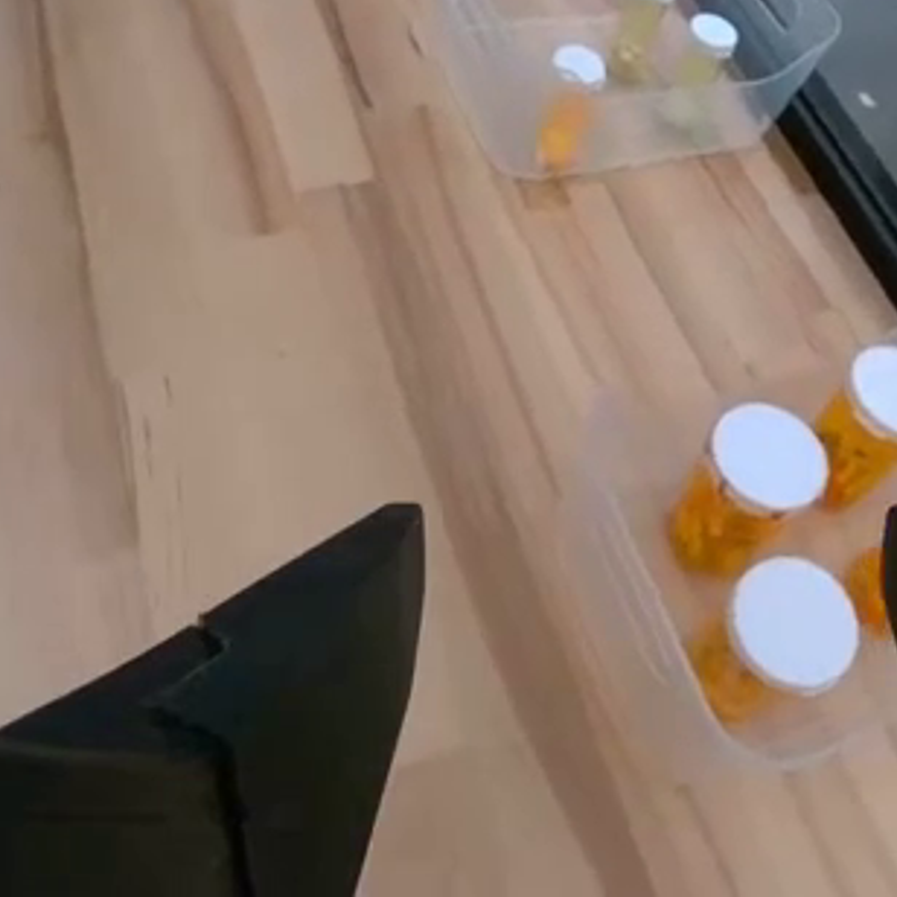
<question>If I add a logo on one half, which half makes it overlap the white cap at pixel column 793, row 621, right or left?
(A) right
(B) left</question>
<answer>A</answer>
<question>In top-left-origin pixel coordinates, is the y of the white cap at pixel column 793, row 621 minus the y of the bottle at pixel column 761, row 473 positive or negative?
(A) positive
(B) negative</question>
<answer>A</answer>
